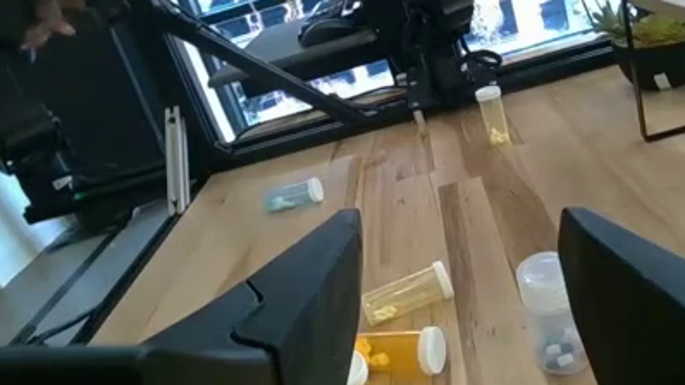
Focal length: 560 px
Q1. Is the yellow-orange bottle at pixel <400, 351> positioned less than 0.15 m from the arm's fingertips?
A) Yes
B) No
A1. B)

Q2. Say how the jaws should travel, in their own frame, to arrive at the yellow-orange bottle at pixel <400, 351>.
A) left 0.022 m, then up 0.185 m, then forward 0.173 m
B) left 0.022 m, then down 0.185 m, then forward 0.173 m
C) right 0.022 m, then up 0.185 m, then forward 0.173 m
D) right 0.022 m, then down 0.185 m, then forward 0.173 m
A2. B)

